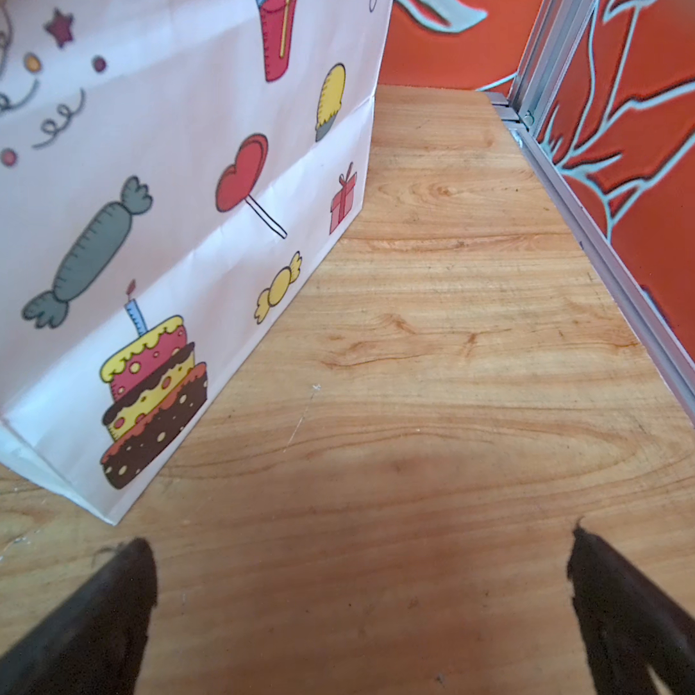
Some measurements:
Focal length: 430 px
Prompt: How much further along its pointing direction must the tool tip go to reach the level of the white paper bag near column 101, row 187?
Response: Approximately 39 mm.

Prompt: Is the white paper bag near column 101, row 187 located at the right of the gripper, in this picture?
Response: No

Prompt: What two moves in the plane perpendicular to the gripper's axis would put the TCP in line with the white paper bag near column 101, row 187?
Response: Left by 62 mm and up by 68 mm.

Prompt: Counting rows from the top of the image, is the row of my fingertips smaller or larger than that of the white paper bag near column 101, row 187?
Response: Larger.

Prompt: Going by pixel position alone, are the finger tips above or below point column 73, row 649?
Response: Above.

